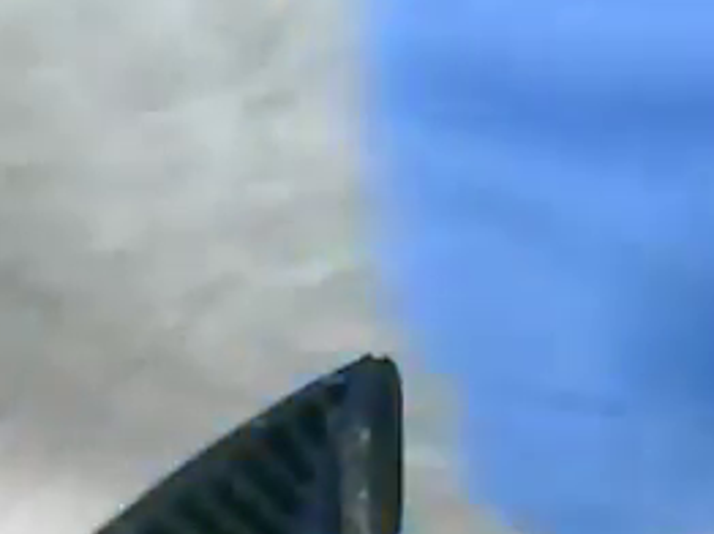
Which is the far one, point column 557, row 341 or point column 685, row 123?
point column 557, row 341
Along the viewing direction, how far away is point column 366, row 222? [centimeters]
20
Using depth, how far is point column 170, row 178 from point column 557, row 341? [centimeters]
7
